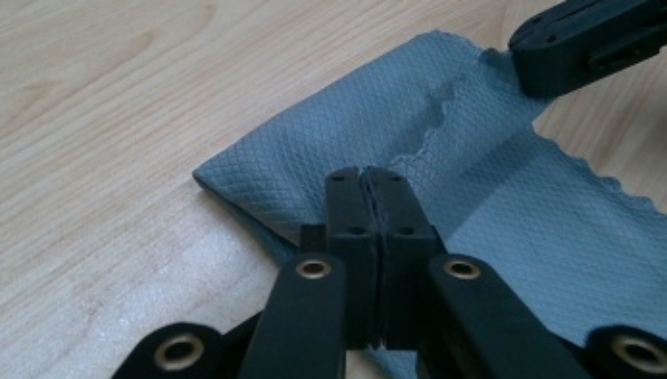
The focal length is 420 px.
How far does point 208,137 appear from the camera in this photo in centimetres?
15.6

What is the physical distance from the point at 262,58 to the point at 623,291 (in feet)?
0.527

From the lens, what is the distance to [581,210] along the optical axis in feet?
0.498

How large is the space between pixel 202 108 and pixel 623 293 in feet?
0.526

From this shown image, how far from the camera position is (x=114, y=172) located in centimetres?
14.3

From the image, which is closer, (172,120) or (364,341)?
(364,341)

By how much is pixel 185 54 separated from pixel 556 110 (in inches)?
6.60

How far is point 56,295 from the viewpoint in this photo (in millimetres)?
120

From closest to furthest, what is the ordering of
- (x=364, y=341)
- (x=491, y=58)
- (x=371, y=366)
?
1. (x=364, y=341)
2. (x=371, y=366)
3. (x=491, y=58)

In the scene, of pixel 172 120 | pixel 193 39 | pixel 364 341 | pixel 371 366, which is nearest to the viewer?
pixel 364 341

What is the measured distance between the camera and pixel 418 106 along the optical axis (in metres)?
0.146

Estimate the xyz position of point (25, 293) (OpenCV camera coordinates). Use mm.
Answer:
(-90, 30, 119)

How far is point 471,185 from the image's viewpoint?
0.150 m

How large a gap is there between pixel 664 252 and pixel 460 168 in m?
0.091

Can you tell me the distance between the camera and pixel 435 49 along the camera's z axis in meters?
0.166

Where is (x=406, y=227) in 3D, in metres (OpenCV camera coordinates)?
(0.014, 0.007, 0.080)

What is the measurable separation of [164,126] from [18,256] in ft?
0.209

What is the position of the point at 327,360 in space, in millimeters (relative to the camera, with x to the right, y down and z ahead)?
(-1, 22, 53)

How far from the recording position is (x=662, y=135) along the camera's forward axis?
0.629ft

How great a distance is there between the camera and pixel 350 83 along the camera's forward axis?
0.489 feet

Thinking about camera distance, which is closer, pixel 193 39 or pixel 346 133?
pixel 346 133

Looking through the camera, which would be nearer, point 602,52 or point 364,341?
point 364,341

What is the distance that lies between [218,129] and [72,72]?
66mm
